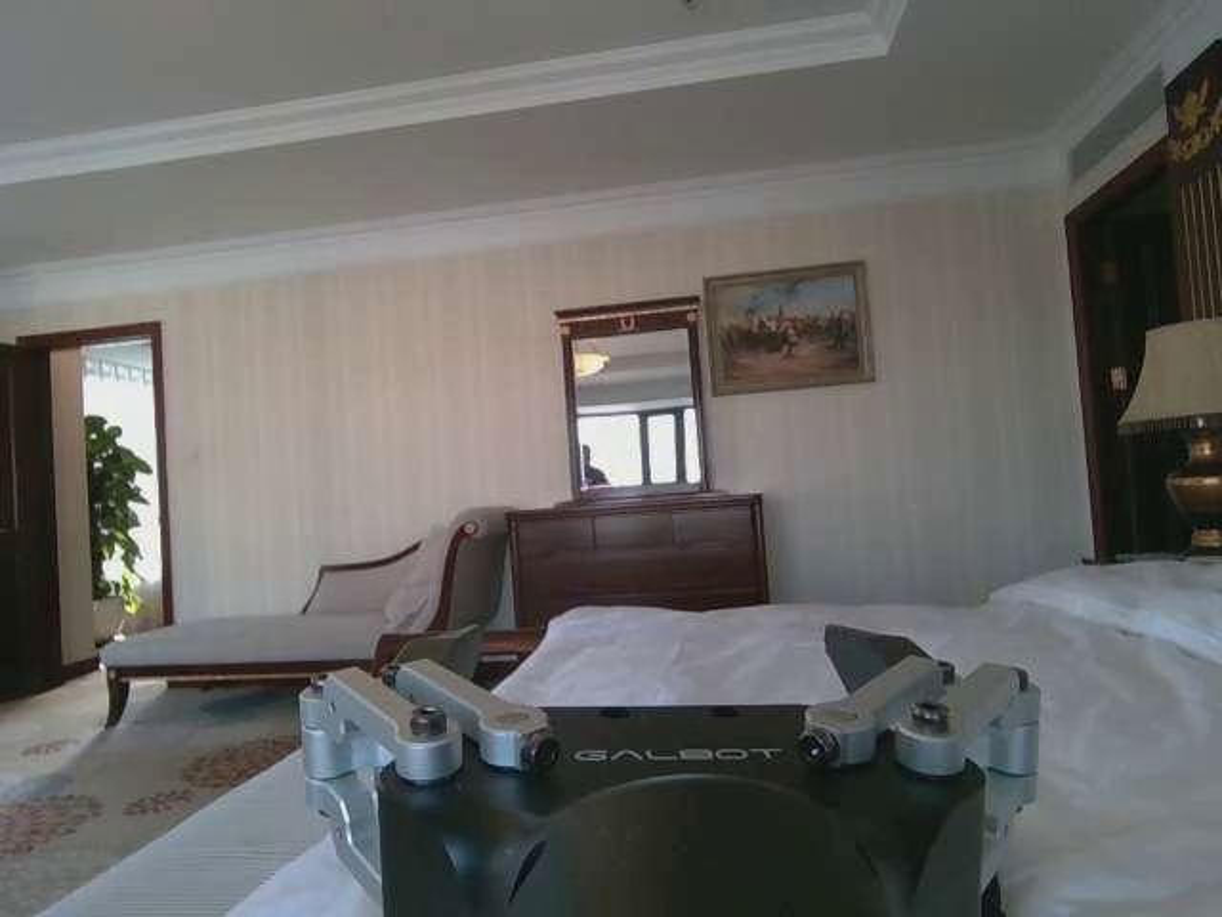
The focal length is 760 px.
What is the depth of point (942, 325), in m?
3.64
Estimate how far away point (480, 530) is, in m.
3.21
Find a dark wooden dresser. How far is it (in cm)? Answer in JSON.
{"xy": [684, 553], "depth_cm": 332.7}
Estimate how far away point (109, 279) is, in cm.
427.5
